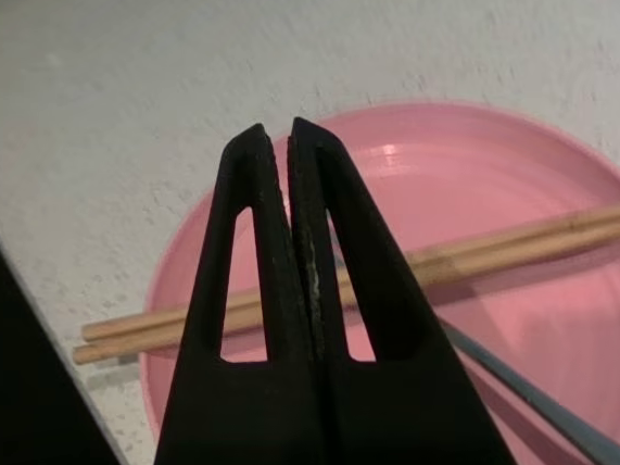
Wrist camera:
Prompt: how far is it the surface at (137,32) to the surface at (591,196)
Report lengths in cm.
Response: 28.2 cm

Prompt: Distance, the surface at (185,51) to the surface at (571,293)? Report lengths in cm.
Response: 25.1 cm

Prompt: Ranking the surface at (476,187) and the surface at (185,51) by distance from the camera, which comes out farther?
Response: the surface at (185,51)

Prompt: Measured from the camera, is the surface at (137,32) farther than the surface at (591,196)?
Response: yes

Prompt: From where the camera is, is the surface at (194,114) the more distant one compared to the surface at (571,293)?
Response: yes

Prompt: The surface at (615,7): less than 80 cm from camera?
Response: yes

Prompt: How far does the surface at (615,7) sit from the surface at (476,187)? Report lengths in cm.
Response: 12.7 cm

